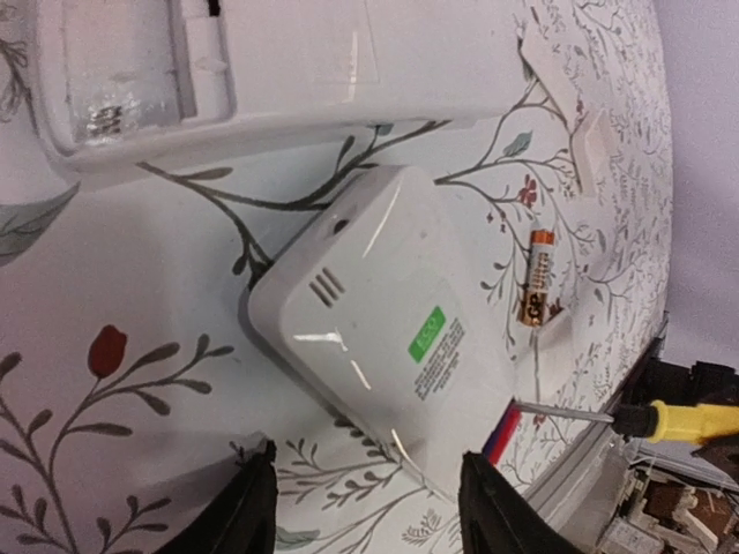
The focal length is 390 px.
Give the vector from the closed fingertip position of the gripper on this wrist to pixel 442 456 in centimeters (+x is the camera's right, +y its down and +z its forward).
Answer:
(2.4, 0.7, 2.0)

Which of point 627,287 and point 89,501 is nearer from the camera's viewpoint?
point 89,501

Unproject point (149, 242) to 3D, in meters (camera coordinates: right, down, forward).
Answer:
(-0.044, -0.006, 0.071)

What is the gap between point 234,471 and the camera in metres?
0.089

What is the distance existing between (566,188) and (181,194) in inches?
7.27

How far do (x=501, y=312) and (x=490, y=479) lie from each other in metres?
0.091

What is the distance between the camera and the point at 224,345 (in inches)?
3.33

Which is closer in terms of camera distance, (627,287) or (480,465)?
(480,465)

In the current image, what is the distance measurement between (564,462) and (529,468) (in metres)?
0.075

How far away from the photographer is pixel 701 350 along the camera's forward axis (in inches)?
20.16

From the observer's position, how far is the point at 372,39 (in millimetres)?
78

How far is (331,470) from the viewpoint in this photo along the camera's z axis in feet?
0.359

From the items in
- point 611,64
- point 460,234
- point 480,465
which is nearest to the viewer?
point 480,465

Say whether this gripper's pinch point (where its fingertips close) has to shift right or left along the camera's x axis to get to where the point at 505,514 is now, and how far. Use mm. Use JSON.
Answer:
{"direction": "right", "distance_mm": 26}

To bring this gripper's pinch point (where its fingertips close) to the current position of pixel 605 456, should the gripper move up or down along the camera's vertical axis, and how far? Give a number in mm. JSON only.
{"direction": "down", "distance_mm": 158}

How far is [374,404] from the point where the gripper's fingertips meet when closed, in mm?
20

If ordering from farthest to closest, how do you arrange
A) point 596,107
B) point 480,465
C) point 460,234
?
point 596,107, point 460,234, point 480,465

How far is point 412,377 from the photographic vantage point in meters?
0.098

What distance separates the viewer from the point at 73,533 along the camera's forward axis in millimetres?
61

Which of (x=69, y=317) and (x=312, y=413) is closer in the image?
(x=69, y=317)

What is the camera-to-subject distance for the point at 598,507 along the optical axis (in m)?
0.438

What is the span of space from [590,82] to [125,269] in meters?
0.266

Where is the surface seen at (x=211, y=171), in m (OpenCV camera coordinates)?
(-0.033, -0.021, 0.078)

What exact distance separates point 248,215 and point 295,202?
12mm

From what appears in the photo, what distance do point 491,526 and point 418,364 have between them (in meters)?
0.045

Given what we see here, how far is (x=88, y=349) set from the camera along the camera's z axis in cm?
6.5

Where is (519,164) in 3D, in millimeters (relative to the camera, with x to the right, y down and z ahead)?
(64, -45, 153)
